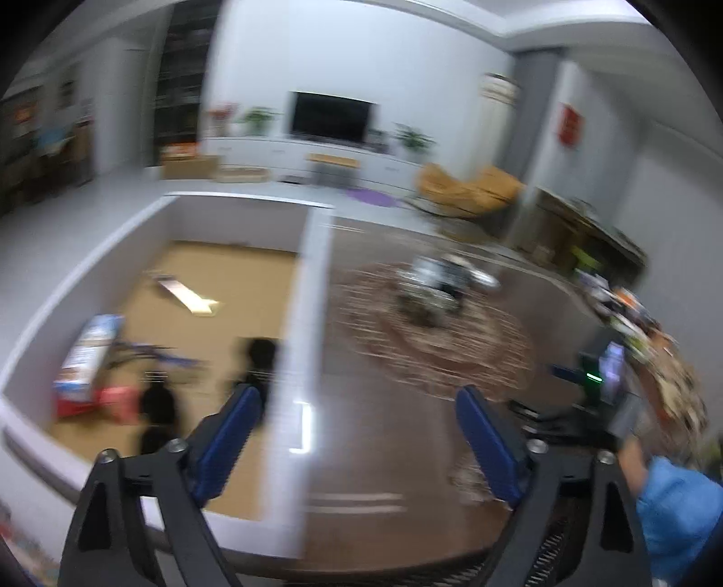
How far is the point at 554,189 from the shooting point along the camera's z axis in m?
2.147

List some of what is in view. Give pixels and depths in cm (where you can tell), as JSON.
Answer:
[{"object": "blue-and-red carton", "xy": [88, 357]}, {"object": "glossy brown table", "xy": [384, 429], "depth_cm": 28.2}, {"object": "TV", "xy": [332, 118], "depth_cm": 227.3}, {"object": "white-edged cardboard box", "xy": [312, 271]}]

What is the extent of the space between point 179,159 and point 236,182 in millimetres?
757

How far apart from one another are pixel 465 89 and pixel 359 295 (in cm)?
298.6

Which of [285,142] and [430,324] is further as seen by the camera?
[285,142]

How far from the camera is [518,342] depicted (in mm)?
453

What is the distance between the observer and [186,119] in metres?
2.021

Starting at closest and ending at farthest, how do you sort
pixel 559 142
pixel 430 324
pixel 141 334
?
pixel 141 334 < pixel 430 324 < pixel 559 142

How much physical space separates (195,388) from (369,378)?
20.0 cm

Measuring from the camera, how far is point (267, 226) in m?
0.453

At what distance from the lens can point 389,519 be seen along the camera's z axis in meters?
0.210

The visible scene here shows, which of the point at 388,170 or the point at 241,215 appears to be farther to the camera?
the point at 388,170

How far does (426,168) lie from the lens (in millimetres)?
2193

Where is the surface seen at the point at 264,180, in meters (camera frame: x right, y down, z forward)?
(-0.859, -1.228, 2.372)

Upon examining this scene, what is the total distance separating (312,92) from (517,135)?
2.101 metres

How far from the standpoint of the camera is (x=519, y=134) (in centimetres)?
206.9

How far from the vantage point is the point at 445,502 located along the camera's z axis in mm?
229

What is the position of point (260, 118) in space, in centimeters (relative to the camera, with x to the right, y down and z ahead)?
(-93.1, -190.2, 218.7)
